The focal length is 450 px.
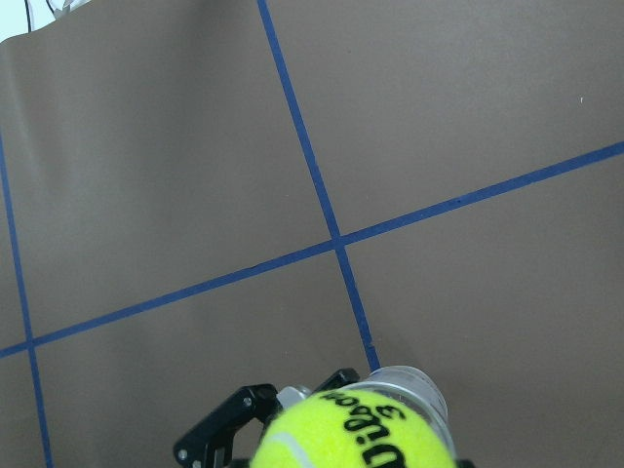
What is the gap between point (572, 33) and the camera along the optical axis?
406mm

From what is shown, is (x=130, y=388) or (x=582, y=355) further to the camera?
(x=130, y=388)

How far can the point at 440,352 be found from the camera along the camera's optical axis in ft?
1.344

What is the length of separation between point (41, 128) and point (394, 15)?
0.457 meters

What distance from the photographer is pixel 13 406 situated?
546 mm

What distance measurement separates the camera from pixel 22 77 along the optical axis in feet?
1.959

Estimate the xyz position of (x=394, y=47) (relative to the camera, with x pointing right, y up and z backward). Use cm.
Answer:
(8.3, 18.7, -45.3)

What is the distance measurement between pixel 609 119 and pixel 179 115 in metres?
0.433

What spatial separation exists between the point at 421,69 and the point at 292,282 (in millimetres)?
247

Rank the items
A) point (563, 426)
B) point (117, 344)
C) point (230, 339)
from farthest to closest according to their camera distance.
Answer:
1. point (117, 344)
2. point (230, 339)
3. point (563, 426)

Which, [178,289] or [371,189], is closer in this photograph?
[371,189]

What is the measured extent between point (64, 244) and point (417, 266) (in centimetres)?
42.0

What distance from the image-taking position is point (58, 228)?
55.3 centimetres

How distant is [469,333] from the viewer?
1.326 feet

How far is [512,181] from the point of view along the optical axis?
407 millimetres

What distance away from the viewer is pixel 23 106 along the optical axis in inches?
23.27

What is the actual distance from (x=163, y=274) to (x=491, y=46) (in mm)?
412

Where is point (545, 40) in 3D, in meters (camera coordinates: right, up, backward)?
(0.214, 0.176, -0.412)

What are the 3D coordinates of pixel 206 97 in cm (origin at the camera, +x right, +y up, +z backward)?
(-12.0, 15.4, -51.1)

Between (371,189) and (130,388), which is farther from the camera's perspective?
(130,388)

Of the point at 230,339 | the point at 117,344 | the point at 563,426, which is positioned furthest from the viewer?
the point at 117,344

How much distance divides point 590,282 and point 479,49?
0.235m

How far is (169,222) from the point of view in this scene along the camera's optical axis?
50.8 cm
